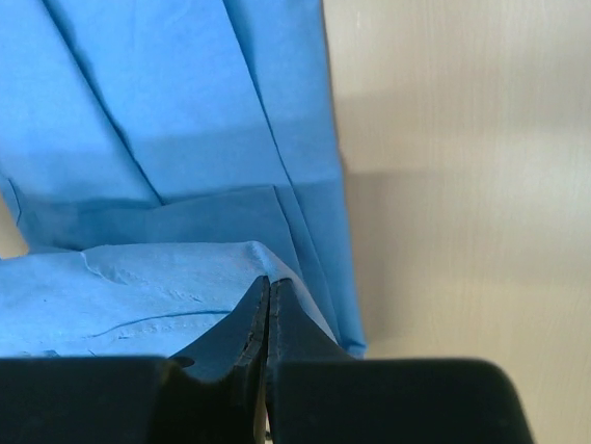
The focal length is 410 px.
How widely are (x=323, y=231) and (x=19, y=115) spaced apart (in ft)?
0.708

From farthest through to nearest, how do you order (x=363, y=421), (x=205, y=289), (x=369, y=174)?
(x=369, y=174)
(x=205, y=289)
(x=363, y=421)

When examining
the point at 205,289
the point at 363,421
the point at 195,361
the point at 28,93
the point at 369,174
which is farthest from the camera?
the point at 28,93

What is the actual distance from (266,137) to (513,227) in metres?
0.135

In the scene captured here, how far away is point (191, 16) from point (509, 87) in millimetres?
154

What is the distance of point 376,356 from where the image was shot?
27.6 centimetres

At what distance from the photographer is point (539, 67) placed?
17.4 cm

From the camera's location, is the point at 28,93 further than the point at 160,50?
Yes

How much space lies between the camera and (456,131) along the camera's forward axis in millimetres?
196

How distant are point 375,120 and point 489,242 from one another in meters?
0.088

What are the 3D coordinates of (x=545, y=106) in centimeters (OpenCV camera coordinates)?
(10.9, -5.0, 18.0)

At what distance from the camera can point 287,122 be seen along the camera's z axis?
214mm

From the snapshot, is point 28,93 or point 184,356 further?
point 28,93

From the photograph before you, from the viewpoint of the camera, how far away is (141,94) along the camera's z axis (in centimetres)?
23.6

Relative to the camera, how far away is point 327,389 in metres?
0.031

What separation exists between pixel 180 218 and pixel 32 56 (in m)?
0.135

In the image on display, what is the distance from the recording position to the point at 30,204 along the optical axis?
298 mm

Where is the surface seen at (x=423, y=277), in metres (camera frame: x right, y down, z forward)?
(0.073, 0.032, 0.236)

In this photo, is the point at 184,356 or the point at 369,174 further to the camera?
the point at 369,174

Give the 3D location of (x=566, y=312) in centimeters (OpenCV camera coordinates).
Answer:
(14.5, 4.8, 21.9)

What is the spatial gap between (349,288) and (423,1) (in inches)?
6.02

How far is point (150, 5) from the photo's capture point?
210 millimetres

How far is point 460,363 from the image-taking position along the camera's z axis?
33mm
